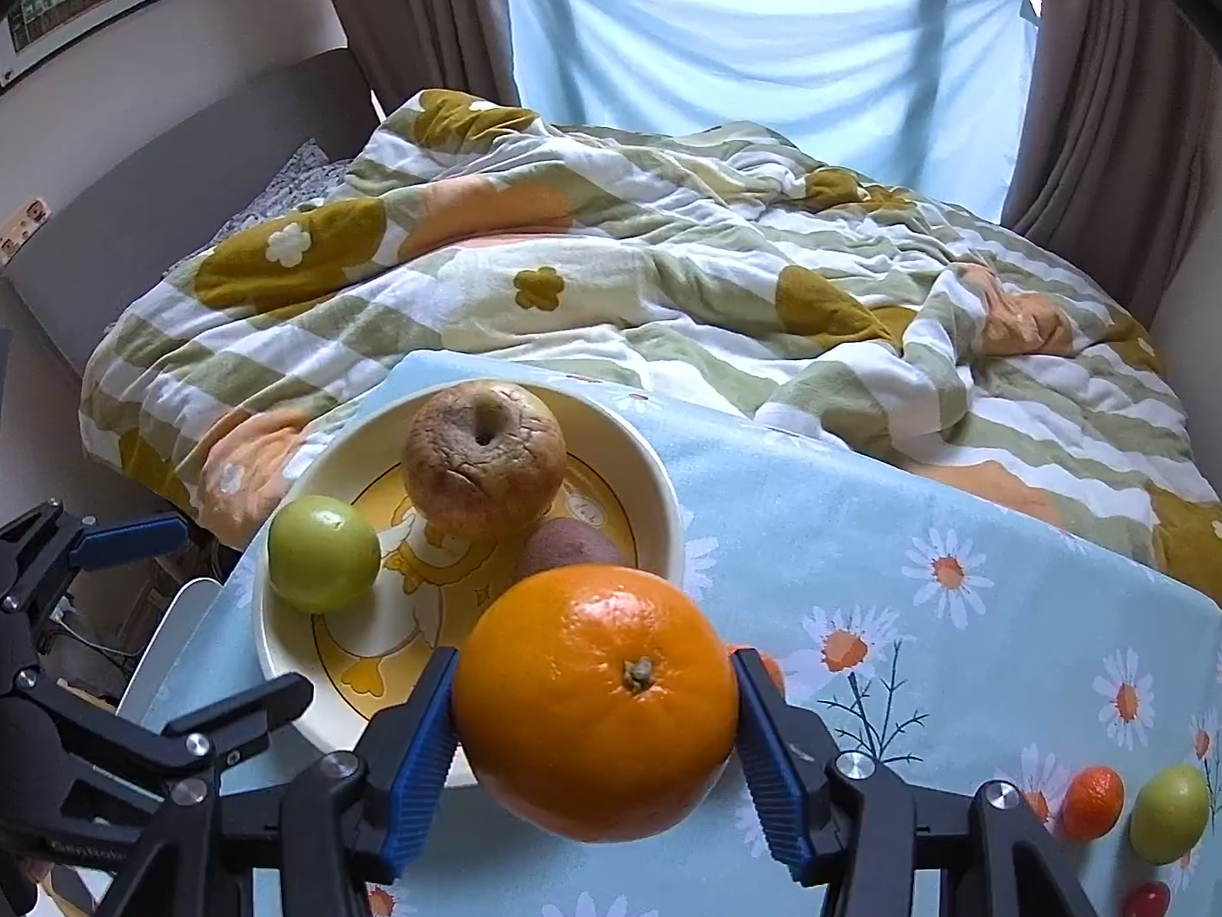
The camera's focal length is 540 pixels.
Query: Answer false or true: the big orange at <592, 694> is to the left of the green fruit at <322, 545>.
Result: false
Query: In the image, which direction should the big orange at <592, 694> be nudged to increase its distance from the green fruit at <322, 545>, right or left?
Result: right
